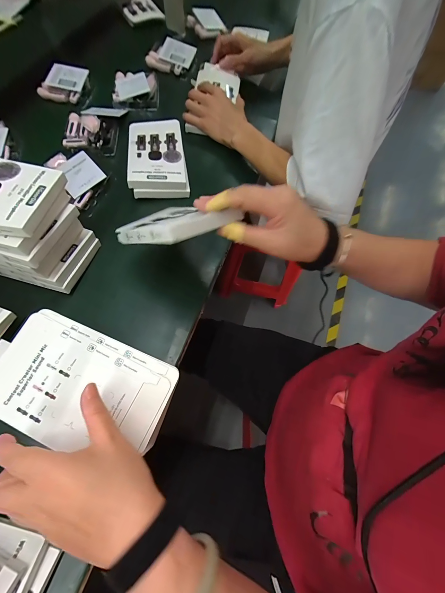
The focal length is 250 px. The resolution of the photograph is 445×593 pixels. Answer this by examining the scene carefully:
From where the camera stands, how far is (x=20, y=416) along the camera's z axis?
0.912ft

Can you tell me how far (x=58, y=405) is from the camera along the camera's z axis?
0.929ft

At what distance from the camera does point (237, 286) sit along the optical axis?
1.098 metres

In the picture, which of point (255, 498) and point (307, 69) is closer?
point (307, 69)

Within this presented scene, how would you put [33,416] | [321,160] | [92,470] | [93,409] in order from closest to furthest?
1. [92,470]
2. [93,409]
3. [33,416]
4. [321,160]

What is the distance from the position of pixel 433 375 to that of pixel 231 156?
0.508 meters

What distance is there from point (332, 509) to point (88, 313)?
411 millimetres

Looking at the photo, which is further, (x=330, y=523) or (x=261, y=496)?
(x=261, y=496)

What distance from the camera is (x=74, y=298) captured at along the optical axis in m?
0.387

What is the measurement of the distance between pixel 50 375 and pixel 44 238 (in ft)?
0.561

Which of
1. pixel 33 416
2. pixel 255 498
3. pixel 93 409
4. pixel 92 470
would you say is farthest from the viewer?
pixel 255 498

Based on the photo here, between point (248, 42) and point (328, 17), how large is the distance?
35.6 cm

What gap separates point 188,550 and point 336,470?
0.190 m

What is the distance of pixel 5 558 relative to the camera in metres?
0.244

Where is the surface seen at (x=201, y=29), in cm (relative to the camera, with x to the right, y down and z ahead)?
(-5.5, -69.3, 64.9)

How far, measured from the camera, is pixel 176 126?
49.2 cm

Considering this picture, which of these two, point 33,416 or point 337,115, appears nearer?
point 33,416

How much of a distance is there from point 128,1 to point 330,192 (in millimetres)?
827

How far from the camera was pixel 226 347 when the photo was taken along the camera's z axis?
66.3 centimetres

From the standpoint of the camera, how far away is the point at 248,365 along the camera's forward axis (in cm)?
65.4

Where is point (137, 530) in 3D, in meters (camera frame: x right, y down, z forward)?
(-0.064, 0.177, 0.189)

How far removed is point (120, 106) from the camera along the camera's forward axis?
55.1 cm

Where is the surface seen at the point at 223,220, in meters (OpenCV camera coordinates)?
(0.001, -0.086, 0.283)
